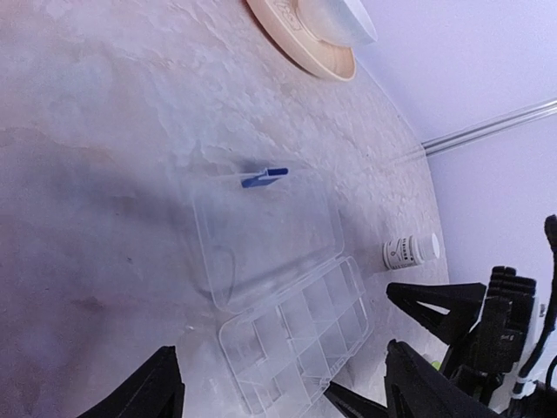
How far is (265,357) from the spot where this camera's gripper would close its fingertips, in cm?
7.8

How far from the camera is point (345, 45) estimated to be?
32.4 centimetres

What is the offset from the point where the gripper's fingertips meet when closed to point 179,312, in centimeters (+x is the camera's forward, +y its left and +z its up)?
(3.8, 4.7, 0.3)

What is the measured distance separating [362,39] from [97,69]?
0.934 feet

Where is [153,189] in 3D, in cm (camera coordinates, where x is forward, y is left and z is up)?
(13.8, 6.0, 1.0)

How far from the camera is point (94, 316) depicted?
0.332 feet

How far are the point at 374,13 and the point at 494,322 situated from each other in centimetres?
47.5

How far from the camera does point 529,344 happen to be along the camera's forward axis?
0.340 ft

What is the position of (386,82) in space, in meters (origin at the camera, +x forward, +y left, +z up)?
(0.563, -0.217, 0.258)

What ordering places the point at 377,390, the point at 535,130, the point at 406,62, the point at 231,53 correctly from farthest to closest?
1. the point at 535,130
2. the point at 406,62
3. the point at 377,390
4. the point at 231,53

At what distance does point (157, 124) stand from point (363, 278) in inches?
8.68

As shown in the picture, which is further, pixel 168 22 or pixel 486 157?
pixel 486 157

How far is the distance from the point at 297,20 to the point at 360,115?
15.2cm

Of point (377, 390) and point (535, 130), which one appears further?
point (535, 130)

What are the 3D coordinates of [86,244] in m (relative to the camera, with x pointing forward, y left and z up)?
(0.107, 0.078, -0.014)

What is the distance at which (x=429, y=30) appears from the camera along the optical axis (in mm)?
429

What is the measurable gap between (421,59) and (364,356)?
0.521 meters

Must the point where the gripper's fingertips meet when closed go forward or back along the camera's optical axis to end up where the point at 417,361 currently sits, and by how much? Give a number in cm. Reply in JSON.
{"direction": "back", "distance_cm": 1.9}

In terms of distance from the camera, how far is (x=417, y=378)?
6.9 cm

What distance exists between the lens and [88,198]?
0.366ft

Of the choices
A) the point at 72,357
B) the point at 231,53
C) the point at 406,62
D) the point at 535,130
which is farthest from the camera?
the point at 535,130

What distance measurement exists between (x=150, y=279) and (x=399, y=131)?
0.542 metres

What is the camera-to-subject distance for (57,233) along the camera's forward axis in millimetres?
98

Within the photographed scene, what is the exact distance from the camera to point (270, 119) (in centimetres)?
22.7

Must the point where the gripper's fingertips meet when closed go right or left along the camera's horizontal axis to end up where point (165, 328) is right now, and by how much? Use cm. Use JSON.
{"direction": "left", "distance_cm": 5.2}

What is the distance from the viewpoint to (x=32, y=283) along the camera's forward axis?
8.5cm

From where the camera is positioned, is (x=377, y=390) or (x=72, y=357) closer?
(x=72, y=357)
